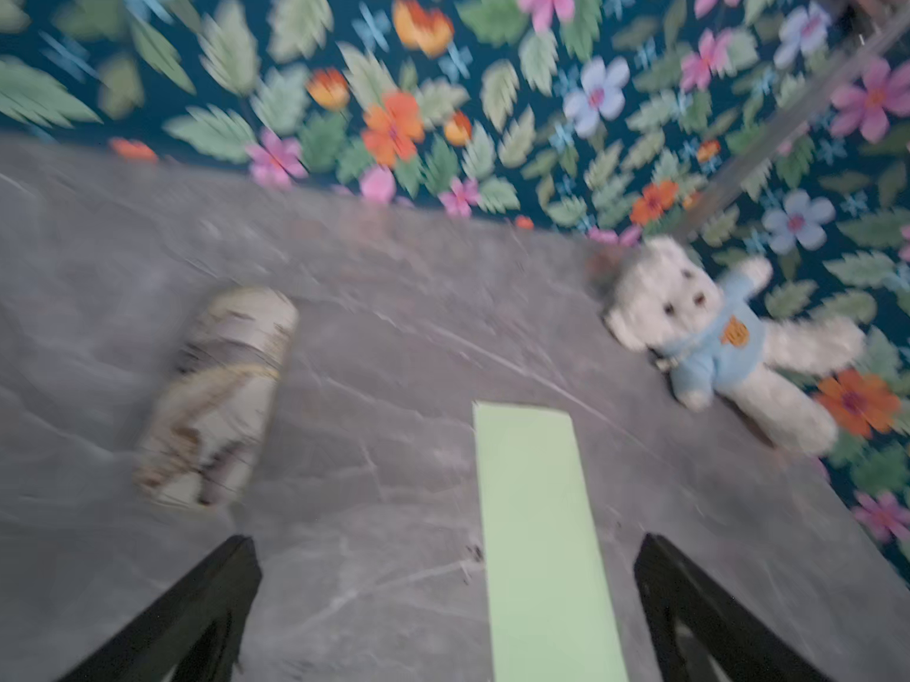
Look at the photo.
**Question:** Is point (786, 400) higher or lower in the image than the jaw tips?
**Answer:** Higher.

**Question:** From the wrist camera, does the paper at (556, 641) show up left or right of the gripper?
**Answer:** Right.

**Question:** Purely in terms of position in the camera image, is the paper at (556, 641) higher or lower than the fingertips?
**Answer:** Lower.

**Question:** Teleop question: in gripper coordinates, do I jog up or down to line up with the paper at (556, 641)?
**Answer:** Down.

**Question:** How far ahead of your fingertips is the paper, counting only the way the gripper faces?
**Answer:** 9.5 cm.

